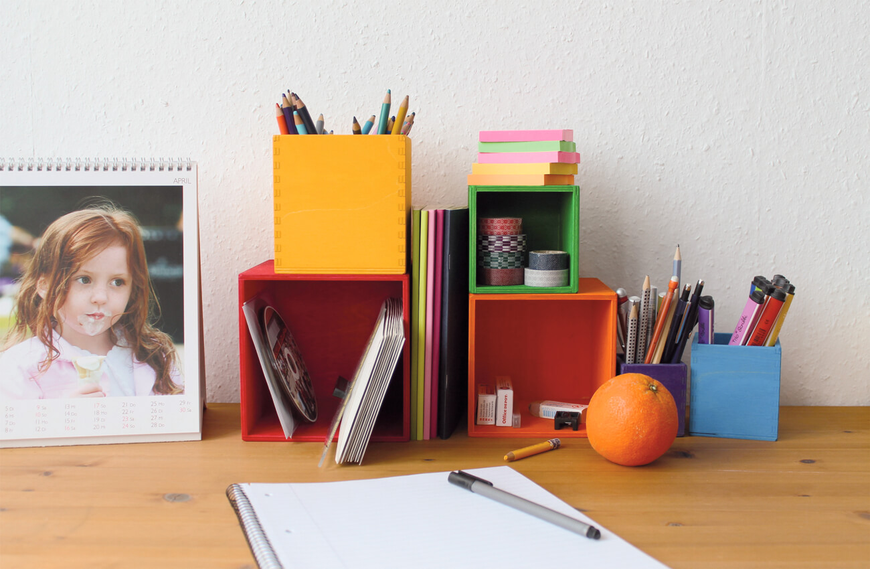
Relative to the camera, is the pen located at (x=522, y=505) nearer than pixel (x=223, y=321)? yes
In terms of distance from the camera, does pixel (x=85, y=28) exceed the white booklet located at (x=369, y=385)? yes
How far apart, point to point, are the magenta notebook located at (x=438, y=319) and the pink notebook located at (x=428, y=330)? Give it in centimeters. 1.3 centimeters
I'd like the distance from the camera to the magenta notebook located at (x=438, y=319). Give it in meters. 0.775 meters
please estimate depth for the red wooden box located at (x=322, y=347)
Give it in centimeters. 87.8 centimeters
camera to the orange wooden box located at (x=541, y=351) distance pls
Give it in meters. 0.877 meters
